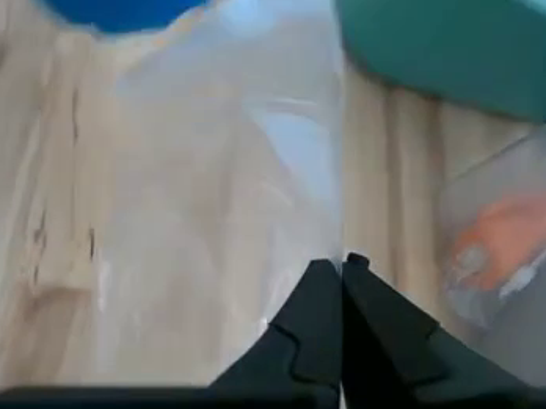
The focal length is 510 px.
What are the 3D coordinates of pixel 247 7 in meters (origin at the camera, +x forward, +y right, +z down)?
(0.328, -0.016, -0.128)

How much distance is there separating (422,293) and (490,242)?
5.3 centimetres

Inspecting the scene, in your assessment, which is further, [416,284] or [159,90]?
[416,284]

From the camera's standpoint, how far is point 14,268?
0.21 meters

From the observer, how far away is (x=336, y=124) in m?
0.33

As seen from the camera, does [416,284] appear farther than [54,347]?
Yes

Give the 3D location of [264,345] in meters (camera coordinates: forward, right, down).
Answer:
(0.068, -0.001, 0.019)

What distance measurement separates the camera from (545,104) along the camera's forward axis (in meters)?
0.39

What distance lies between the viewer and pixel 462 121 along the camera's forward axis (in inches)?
15.71

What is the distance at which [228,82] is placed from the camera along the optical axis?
0.982 feet

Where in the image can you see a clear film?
(245, 126)

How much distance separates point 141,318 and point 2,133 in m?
0.10

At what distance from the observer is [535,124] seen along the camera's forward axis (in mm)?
428

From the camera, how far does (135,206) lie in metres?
0.25

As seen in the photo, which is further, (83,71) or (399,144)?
(399,144)

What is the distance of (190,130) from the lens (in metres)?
0.28

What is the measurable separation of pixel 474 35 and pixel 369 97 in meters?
0.08

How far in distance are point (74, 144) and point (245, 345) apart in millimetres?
126
